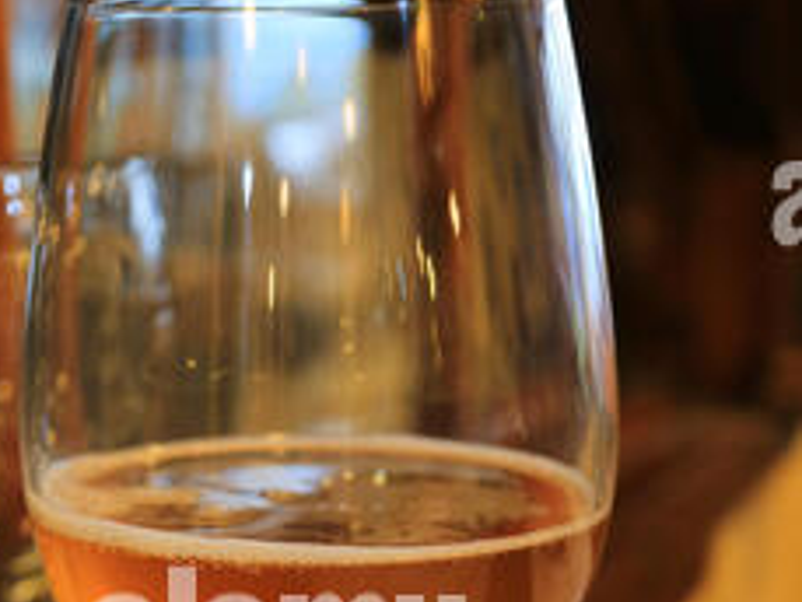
[request] Guess how far the amber colored beer is from the lens. (Unit: m)
[reply] about 0.408 metres
